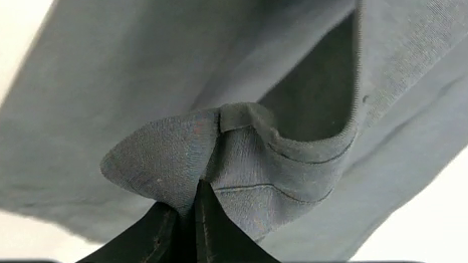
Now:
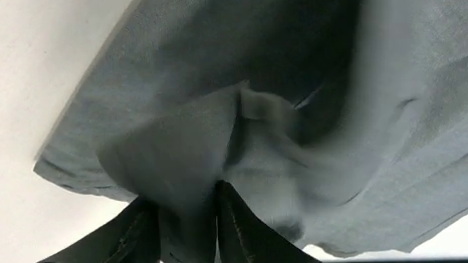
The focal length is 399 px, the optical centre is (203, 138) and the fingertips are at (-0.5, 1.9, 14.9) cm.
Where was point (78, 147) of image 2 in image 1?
[2, 165]
